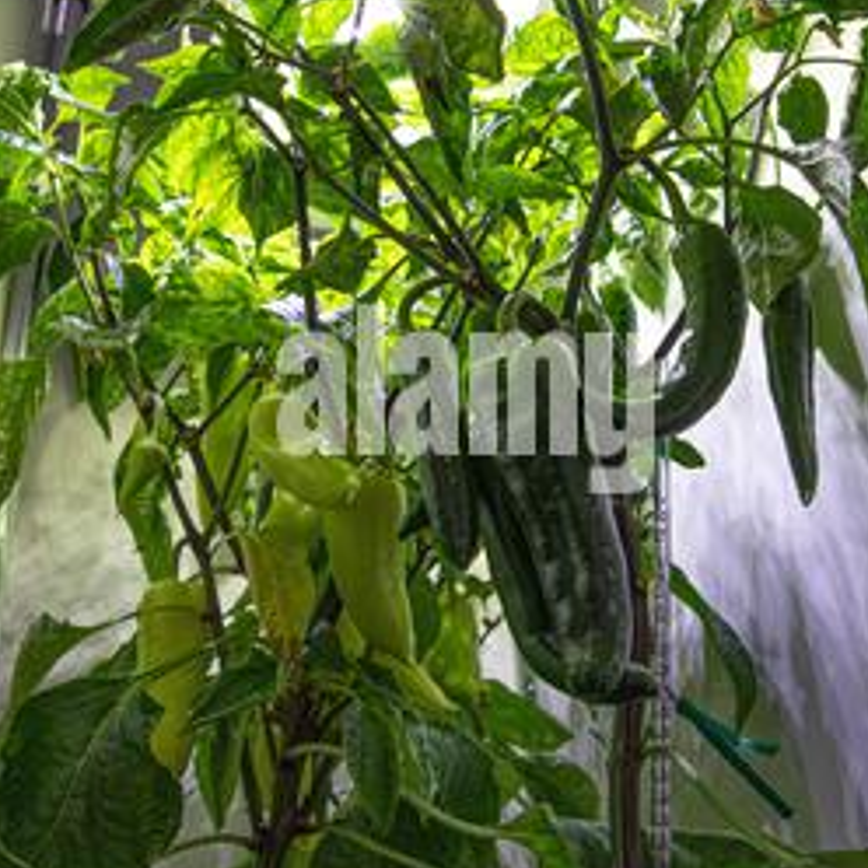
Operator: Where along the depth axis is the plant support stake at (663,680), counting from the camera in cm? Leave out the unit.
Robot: 53.3
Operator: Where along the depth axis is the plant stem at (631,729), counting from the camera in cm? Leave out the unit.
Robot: 53.7
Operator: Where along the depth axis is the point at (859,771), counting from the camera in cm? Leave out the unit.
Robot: 71.7
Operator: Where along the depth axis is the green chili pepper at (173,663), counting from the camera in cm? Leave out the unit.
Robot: 56.8
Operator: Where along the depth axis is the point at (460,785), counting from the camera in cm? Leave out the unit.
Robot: 57.2
